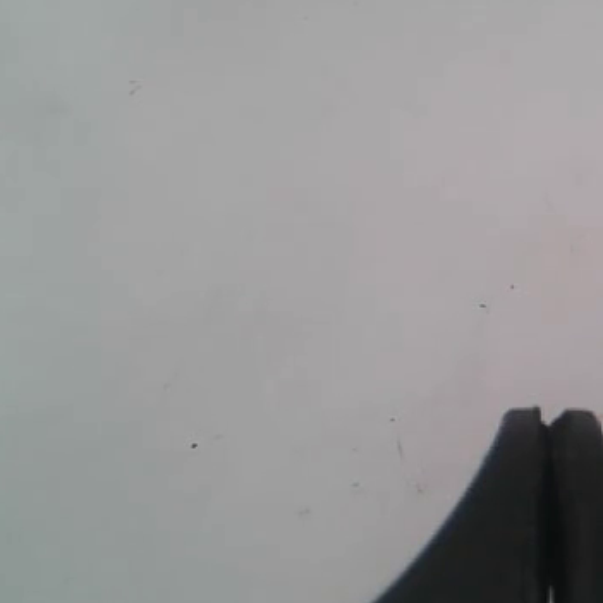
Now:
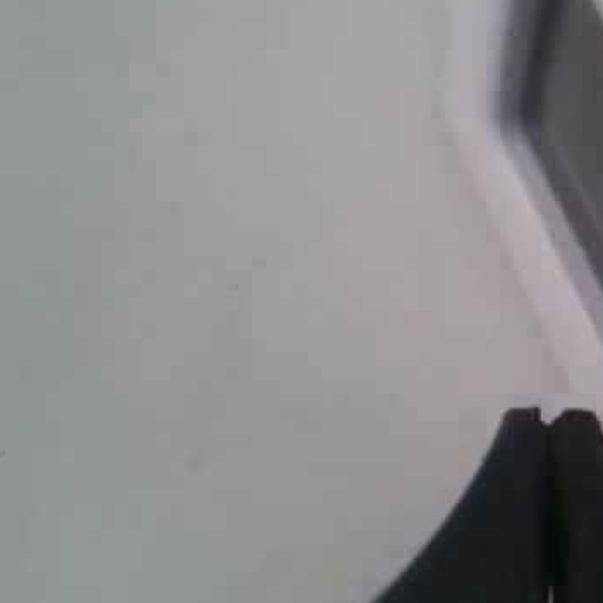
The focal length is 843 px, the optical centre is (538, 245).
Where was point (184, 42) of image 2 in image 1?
[432, 98]
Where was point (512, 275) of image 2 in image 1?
out of view
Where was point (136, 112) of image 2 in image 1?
[376, 148]
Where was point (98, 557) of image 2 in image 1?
[243, 584]
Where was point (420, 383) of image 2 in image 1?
out of view
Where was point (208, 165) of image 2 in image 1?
[442, 193]
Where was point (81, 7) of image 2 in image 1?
[339, 72]
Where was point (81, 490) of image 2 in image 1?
[241, 498]
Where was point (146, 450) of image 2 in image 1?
[329, 462]
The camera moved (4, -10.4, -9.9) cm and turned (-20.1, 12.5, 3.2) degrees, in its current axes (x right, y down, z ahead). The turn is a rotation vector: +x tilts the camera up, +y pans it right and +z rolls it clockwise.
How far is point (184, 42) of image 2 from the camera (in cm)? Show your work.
Same point in image 1: (432, 98)
Lens distortion: small
Without the rotation = (432, 98) rotated by (20.1, -12.5, -3.2) degrees = (186, -249)
Disparity in y = -249 − 42 = -291 px
Pixels from centre = -249 − 245 = -494 px
Depth = (focal length × move down − pixels from centre × move ahead) ÷ disparity = (843 × (-10.4) − (-494) × (-9.9)) ÷ (-291) = (-8767.2 − 4890.6) ÷ (-291) = -13657.8 ÷ (-291) = 46.9 cm
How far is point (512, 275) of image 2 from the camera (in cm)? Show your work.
Same point in image 1: out of view, so can't triangulate
Depth by eye ≈ 41.5 cm
